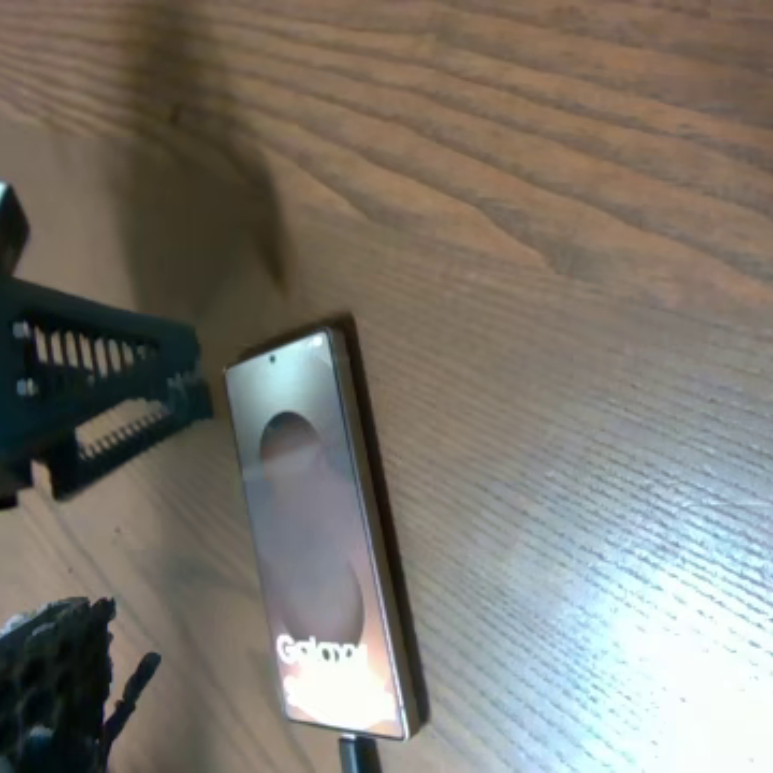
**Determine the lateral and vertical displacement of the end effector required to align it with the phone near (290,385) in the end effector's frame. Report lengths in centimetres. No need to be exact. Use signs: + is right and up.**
-6, -5

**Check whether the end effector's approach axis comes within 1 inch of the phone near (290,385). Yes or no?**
no

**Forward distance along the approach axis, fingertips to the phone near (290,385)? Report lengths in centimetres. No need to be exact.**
19

